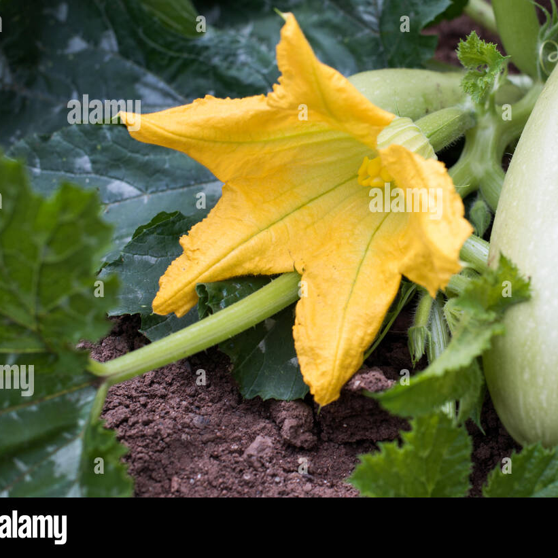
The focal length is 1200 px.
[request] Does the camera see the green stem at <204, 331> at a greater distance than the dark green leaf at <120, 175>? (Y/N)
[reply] N.
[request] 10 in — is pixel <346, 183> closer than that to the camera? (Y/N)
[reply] N.
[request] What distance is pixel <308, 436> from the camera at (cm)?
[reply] 51.1 cm.
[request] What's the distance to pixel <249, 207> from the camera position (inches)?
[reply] 20.0 in.
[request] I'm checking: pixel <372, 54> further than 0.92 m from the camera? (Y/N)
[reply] N.
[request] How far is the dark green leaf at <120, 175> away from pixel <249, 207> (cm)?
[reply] 11.5 cm.
